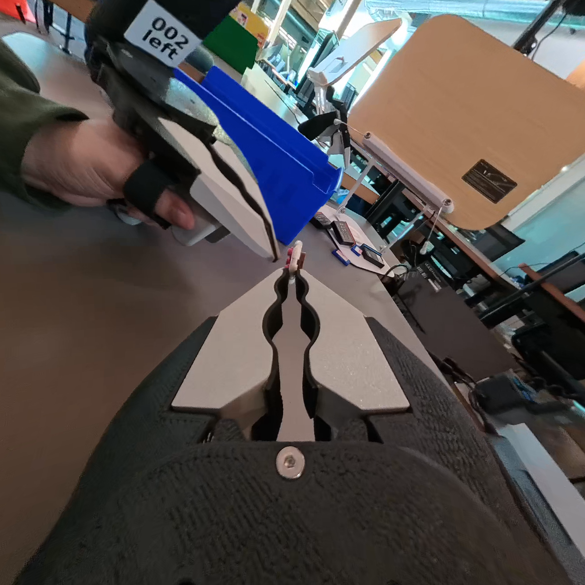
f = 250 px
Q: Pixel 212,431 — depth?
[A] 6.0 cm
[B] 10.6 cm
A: A
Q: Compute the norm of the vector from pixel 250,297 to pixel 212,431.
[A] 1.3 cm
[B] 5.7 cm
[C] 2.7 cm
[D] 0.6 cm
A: B
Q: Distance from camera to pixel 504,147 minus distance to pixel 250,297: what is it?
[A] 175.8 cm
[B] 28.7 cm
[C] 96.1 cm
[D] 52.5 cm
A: B
